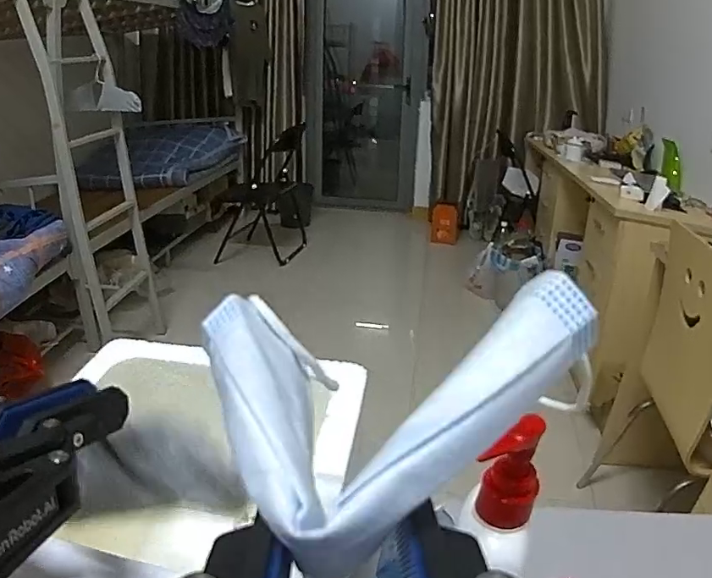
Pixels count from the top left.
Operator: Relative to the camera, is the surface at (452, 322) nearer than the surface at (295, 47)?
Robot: Yep
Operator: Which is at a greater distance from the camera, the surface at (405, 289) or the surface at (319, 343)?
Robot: The surface at (405, 289)
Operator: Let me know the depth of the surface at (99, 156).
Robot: 2.9 m
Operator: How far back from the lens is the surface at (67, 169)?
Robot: 1.5 m
